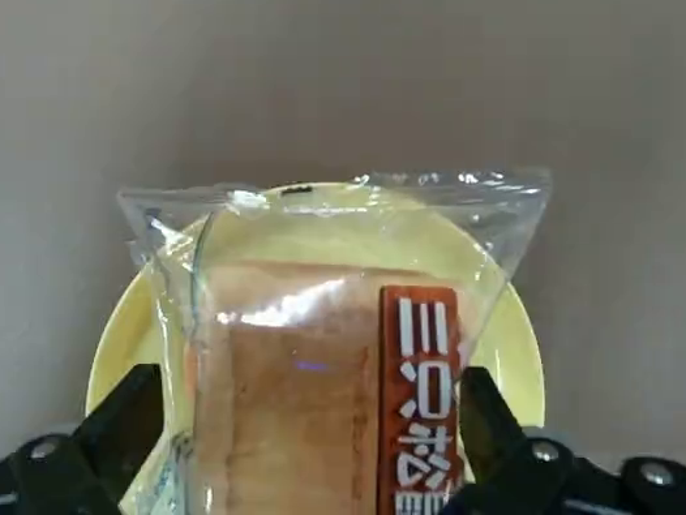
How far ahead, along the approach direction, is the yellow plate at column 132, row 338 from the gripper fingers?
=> 1.7 in forward.
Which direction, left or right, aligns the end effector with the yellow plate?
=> Looks like left.
